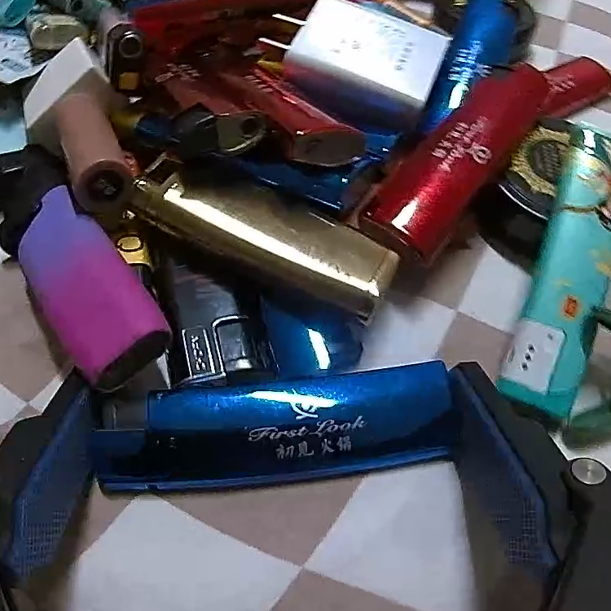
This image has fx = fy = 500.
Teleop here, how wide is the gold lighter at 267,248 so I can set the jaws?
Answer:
2.0 cm, roughly.
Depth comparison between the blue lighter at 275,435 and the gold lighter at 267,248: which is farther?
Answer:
The gold lighter is farther.
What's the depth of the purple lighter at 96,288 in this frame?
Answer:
The depth is 10.5 cm.
